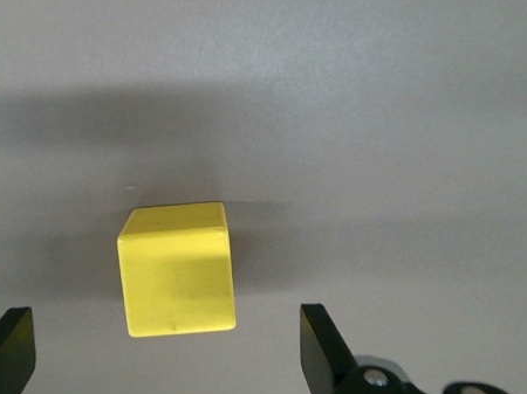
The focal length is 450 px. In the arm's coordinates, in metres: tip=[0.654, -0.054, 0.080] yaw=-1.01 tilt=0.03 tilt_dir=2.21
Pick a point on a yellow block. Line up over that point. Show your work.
Yellow block: pixel (175, 247)
Going straight down, the gripper lands at: (175, 268)
Error right in the image: about 0.000 m
Error up in the image: about 0.011 m
Image right, in the arm's axes = (cos(yaw), sin(yaw)) = (cos(-1.01), sin(-1.01)) = (0.532, -0.847)
Image up, in the arm's axes = (-sin(yaw), cos(yaw)) = (0.847, 0.532)
Move = error right * image right + error up * image up = 0.000 * (0.532, -0.847) + 0.011 * (0.847, 0.532) = (0.009, 0.006) m
Goal = tip + move = (0.654, -0.054) + (0.009, 0.006) = (0.663, -0.048) m
Distance to move = sqrt(0.009^2 + 0.006^2) = 0.011 m
Already lined up (within 0.02 m)? 0.011 < 0.02, so yes
